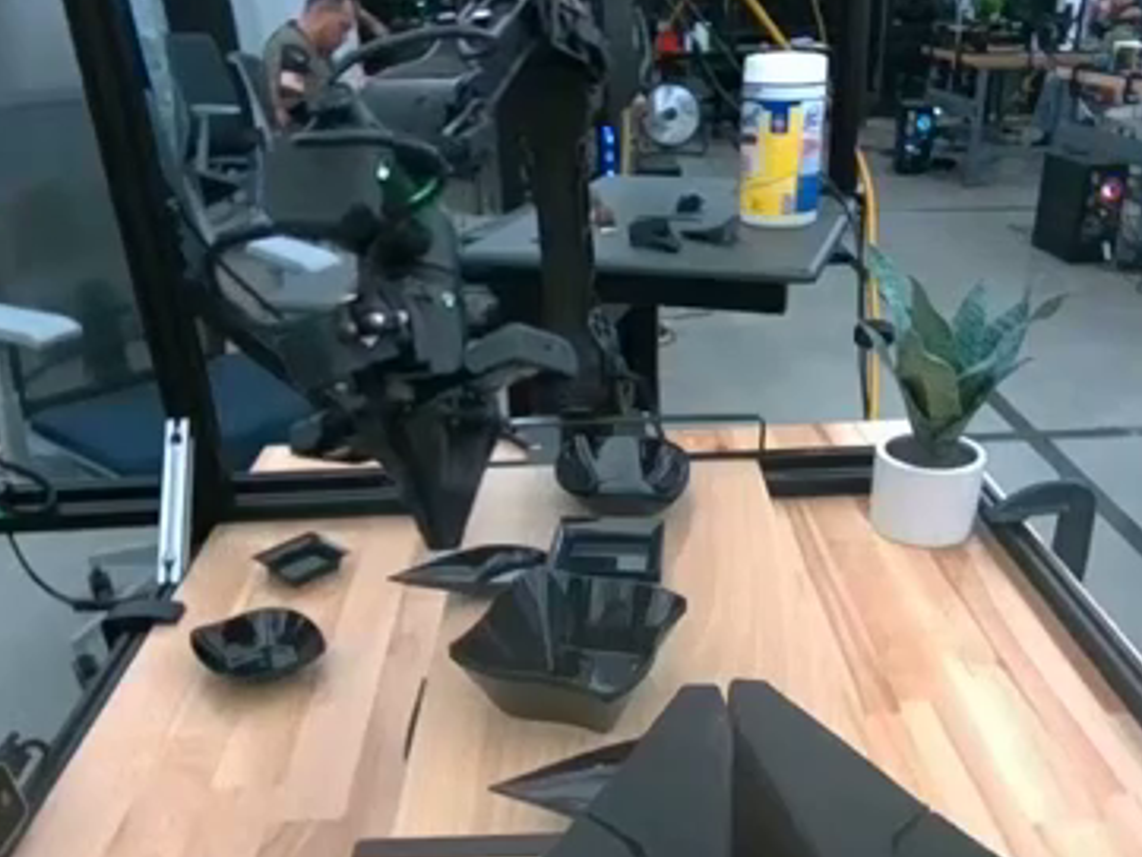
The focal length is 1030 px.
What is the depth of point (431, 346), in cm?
54.7
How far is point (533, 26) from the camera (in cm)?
68.5
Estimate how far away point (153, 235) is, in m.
0.84
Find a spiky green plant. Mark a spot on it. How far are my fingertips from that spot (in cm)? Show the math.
Where the fingertips would meet: pixel (728, 726), depth ≈ 10.9 cm
Spiky green plant: pixel (950, 358), depth ≈ 82.7 cm
Ahead = object depth - fingertip depth = 82.7 - 10.9 = 71.8 cm
Right of the fingertips ≈ 25.0 cm
Down from the fingertips ≈ -17.4 cm
Distance = √(ahead² + right² + down²) = √(71.8² + 25.0² + (-17.4)²) = 78.0 cm
